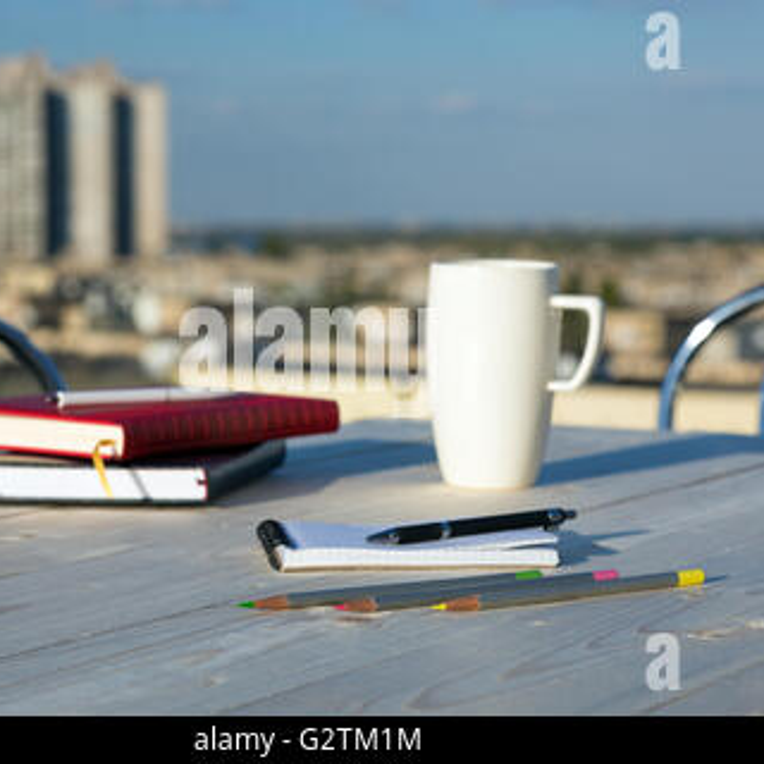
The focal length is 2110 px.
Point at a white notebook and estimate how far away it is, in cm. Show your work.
Position in the image: (399, 555)
Endpoints: (263, 545), (557, 552)
Span in pixels = √((557 − 263)² + (552 − 545)²) = 294 px
Actual span ≈ 13.8 cm
Depth = focal length × actual span ÷ span in pixels = 2110 × 13.8 ÷ 294 = 99.0 cm
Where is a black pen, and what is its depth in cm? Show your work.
Position in the image: (471, 526)
Endpoints: (368, 538), (574, 514)
Span in pixels = √((574 − 368)² + (538 − 514)²) = 207 px
Actual span ≈ 10.0 cm
Depth = focal length × actual span ÷ span in pixels = 2110 × 10.0 ÷ 207 = 101.9 cm
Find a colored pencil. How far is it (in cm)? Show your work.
Position in the image: (387, 590)
Endpoints: (239, 605), (540, 574)
Span in pixels = √((540 − 239)² + (605 − 574)²) = 303 px
Actual span ≈ 13.2 cm
Depth = focal length × actual span ÷ span in pixels = 2110 × 13.2 ÷ 303 = 91.9 cm
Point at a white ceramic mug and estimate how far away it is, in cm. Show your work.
Position in the image: (497, 366)
Endpoints: (483, 485), (512, 261)
Span in pixels = √((512 − 483)² + (485 − 261)²) = 226 px
Actual span ≈ 12.8 cm
Depth = focal length × actual span ÷ span in pixels = 2110 × 12.8 ÷ 226 = 119.5 cm
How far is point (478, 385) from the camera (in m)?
1.19
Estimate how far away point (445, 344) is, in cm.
119.3
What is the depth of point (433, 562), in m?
0.98
